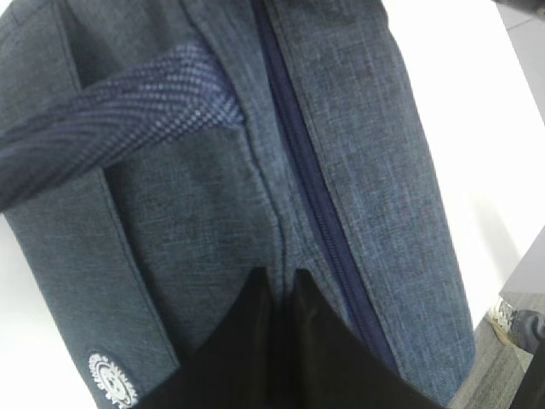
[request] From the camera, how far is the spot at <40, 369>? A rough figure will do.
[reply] 24 centimeters
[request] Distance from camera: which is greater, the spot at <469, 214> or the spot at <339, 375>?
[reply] the spot at <469, 214>
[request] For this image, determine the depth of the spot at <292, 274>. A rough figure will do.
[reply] 11 centimeters
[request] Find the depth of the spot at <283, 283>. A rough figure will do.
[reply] 11 centimeters
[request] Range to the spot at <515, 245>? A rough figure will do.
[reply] 57 centimeters
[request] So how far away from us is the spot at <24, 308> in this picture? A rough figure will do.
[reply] 24 centimeters
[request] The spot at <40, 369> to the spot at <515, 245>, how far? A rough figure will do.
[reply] 56 centimeters
